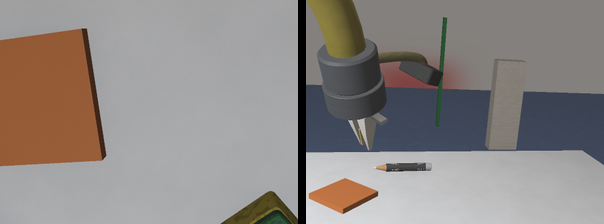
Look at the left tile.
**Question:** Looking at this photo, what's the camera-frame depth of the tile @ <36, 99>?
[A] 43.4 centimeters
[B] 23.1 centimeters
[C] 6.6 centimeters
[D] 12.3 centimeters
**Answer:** [B] 23.1 centimeters

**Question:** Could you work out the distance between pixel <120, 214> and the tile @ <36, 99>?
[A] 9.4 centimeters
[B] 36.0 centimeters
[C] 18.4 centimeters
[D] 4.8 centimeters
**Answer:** [A] 9.4 centimeters

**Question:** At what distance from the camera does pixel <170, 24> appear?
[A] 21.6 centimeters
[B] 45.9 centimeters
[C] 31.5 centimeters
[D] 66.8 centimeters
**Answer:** [A] 21.6 centimeters

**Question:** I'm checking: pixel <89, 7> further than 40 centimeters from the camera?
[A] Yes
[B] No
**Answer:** [B] No

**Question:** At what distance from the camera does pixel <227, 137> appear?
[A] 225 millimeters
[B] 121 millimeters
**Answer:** [A] 225 millimeters

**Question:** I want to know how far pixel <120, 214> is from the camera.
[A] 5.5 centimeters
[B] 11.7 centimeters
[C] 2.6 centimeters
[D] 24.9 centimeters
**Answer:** [D] 24.9 centimeters

